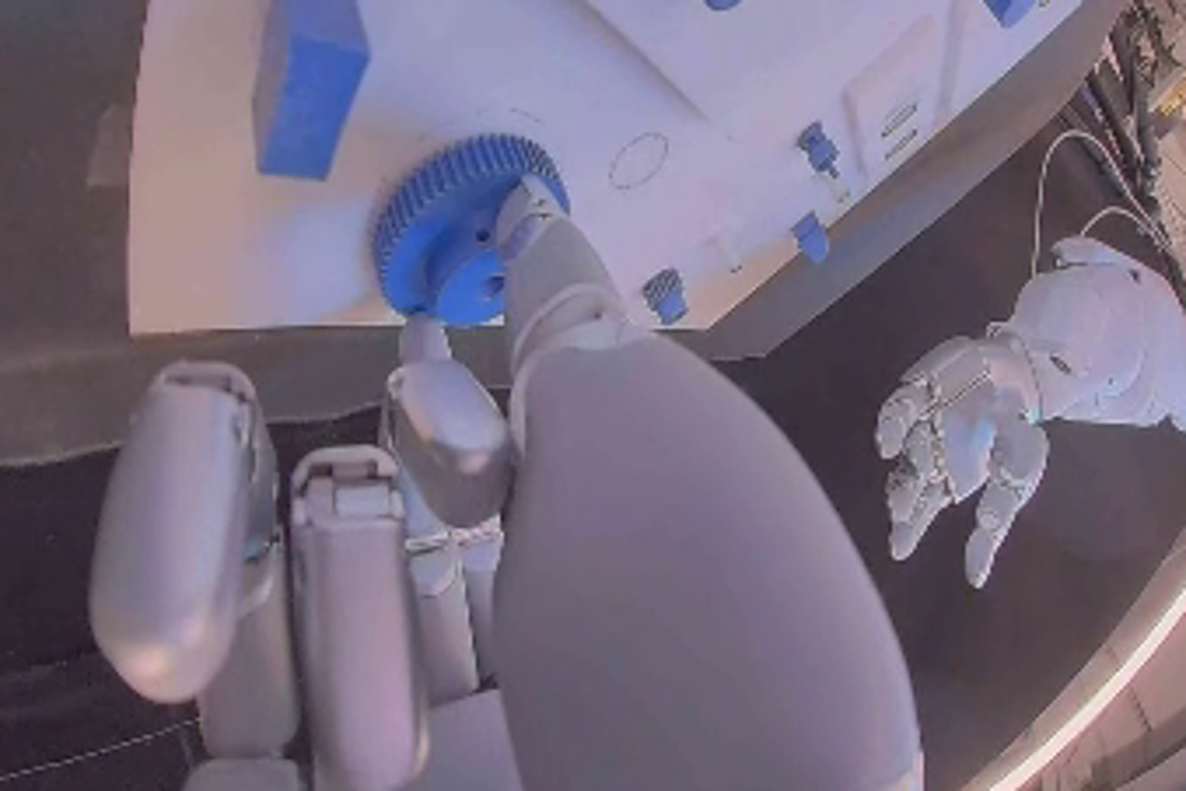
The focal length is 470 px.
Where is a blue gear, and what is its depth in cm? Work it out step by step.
Pixel: (463, 218)
Opposite edges: (407, 314), (515, 138)
Apparent span = sqrt((515 - 407)^2 + (314 - 138)^2) = 206 px
Physical span ≈ 5.2 cm
Depth = focal length * physical span / apparent span = 470 * 5.2 / 206 = 11.9 cm
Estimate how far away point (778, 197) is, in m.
0.23
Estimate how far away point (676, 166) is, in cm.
16.7
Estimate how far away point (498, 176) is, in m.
0.12
